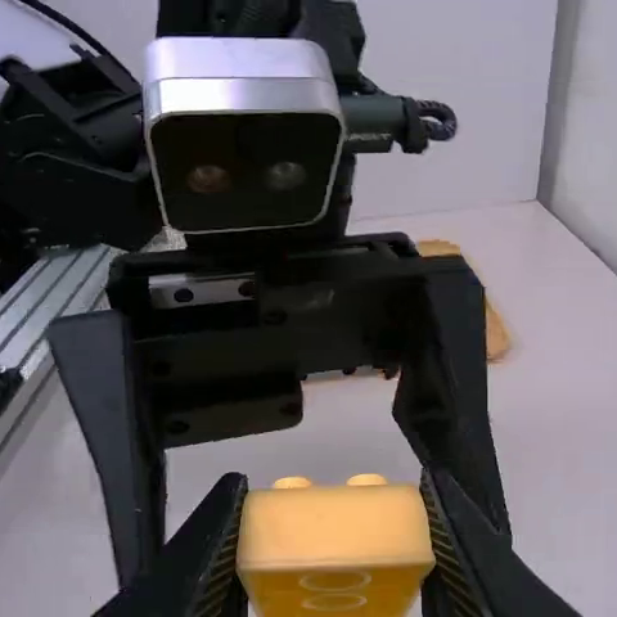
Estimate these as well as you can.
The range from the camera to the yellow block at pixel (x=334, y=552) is 8.0 cm.
